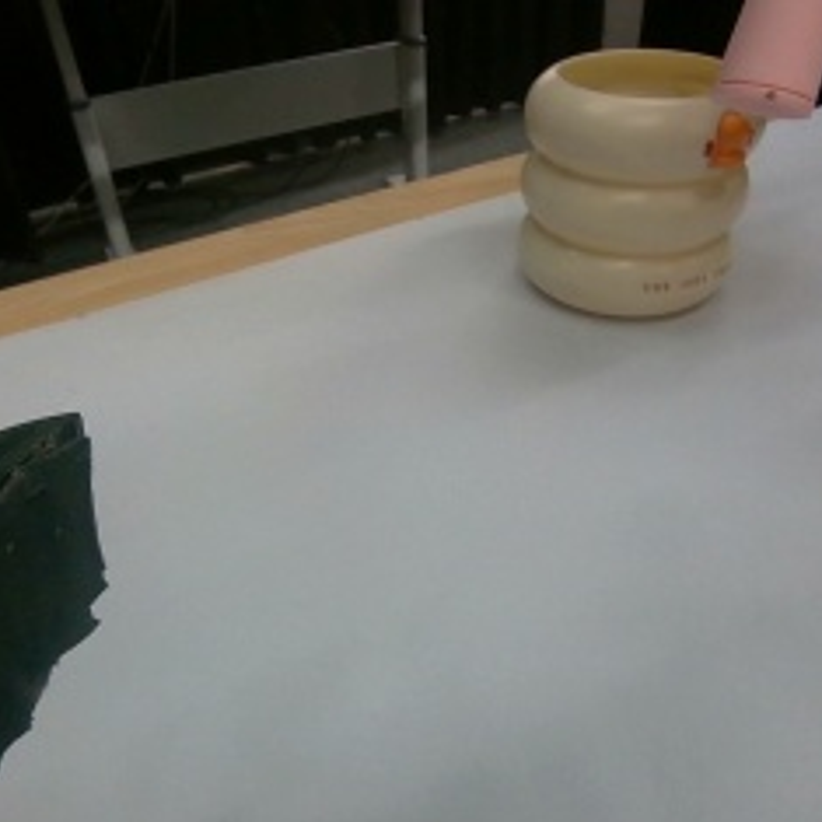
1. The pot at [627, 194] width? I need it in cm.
9.6 cm
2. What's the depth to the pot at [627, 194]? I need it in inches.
12.5 in
